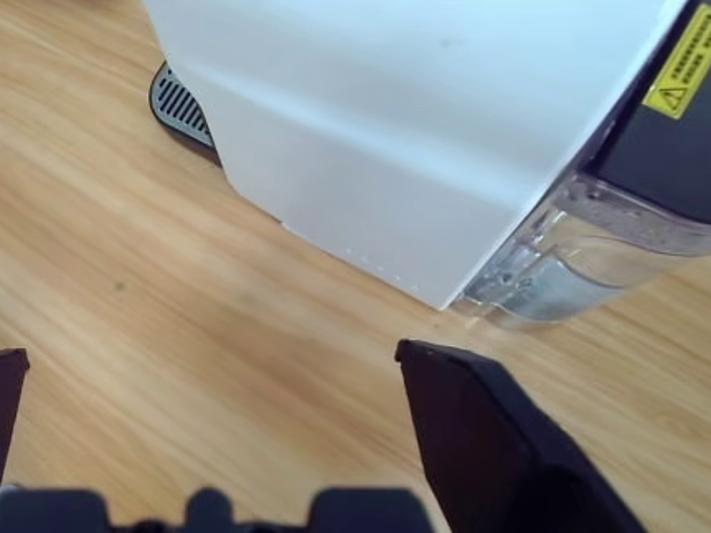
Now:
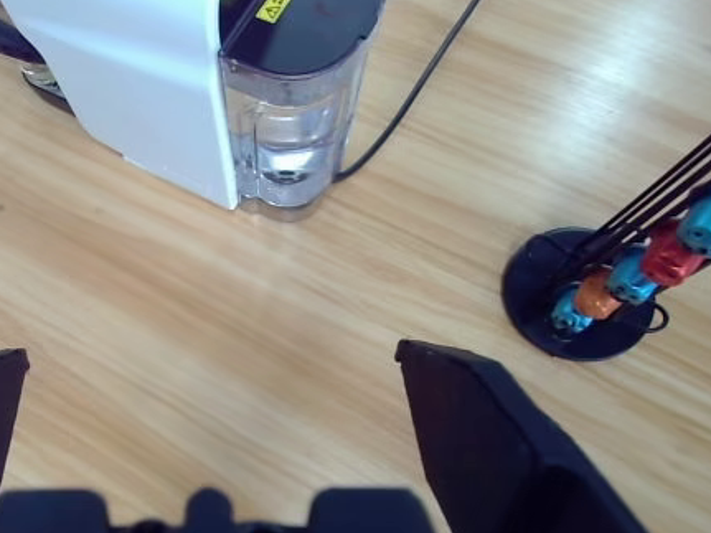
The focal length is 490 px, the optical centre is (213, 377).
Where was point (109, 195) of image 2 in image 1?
[263, 277]
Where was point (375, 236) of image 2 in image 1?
[658, 365]
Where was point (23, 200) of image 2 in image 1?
[149, 277]
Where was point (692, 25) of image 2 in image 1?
out of view
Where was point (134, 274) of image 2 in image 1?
[297, 392]
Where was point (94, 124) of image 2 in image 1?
[252, 185]
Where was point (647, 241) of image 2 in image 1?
out of view
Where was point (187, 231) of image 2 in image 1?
[372, 336]
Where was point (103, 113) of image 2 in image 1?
[275, 180]
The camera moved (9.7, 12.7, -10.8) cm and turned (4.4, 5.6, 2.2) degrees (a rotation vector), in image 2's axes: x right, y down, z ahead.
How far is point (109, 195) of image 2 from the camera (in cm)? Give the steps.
Match in image 1: (263, 277)
Lens distortion: small
Corrected for the turn = (263, 277) rotated by (-4.4, -5.6, -2.2) degrees = (212, 315)
Shift in y = 315 - 195 = 120 px
Pixels from centre = 315 - 377 = -62 px
Depth = (focal length × move down - pixels from centre × move ahead) / shift = (490 × 12.7 - (-62) × (-10.8)) / 120 = (6223 - 669.6) / 120 = 5553.4 / 120 = 46.3 cm
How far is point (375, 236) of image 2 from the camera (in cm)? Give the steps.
Match in image 1: (658, 365)
Lens distortion: small
Corrected for the turn = (658, 365) rotated by (-4.4, -5.6, -2.2) degrees = (577, 387)
Shift in x = 577 - 375 = 202 px
Pixels from centre = 577 - 213 = 364 px
Depth = (focal length × move right - pixels from centre × move ahead) / shift = (490 × 9.7 - 364 × (-10.8)) / 202 = (4753 - (-3931.2)) / 202 = 8684.2 / 202 = 43.0 cm
